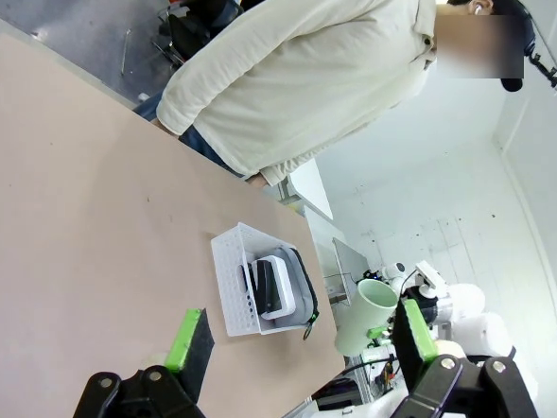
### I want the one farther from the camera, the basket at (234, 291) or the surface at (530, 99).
The surface at (530, 99) sits farther back.

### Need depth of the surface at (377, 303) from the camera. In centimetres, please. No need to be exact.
66 cm.

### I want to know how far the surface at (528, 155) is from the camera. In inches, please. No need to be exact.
Approximately 115 in.

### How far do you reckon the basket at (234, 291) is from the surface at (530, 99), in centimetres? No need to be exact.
Looks like 347 cm.

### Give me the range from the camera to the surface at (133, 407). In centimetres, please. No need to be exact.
I'd estimate 8 cm.

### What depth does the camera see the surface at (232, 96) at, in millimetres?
That's 711 mm.

